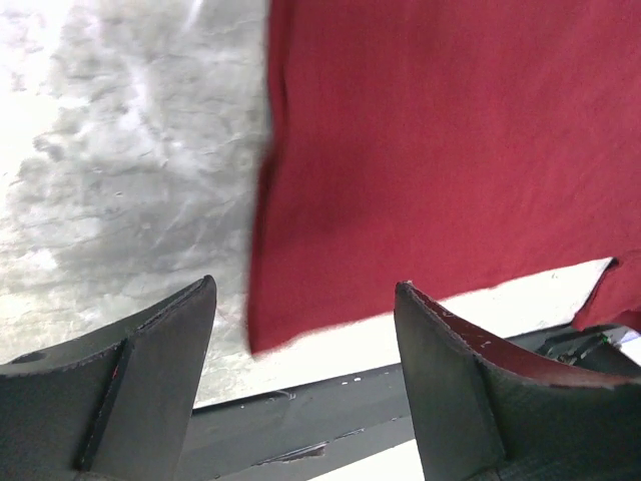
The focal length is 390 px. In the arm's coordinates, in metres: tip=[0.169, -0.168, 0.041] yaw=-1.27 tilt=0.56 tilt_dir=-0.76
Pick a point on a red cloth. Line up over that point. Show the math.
Red cloth: at (455, 154)
Where the gripper would land: (269, 243)
Error right in the picture ≈ 0.099 m
Error up in the picture ≈ 0.024 m
Picture right, in the arm's axes = (cos(yaw), sin(yaw)) = (cos(-1.27), sin(-1.27)) = (0.296, -0.955)
Picture up, in the arm's axes = (-sin(yaw), cos(yaw)) = (0.955, 0.296)
Move = error right · picture right + error up · picture up = 0.099 · (0.296, -0.955) + 0.024 · (0.955, 0.296) = (0.052, -0.087) m
Goal = tip + move = (0.169, -0.168) + (0.052, -0.087) = (0.221, -0.255) m
Distance to move = √(0.052² + (-0.087)²) = 0.101 m
Lined up before moving (within 0.02 m)? 0.101 ≥ 0.02, so no
